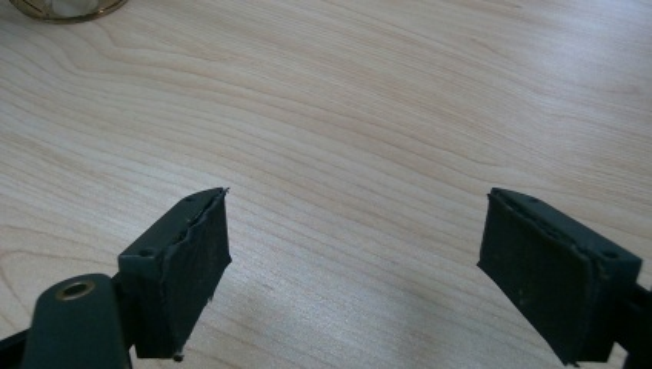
Prompt: i need the depth for point (285, 100)
Use mm.
Response: 175 millimeters

Prompt: Quick check: how far is point (454, 285) from point (96, 143), in mm?
Response: 168 millimeters

Prompt: Is it the case that point (454, 285) lies farther from the camera than point (143, 16)? True or false?
Response: false

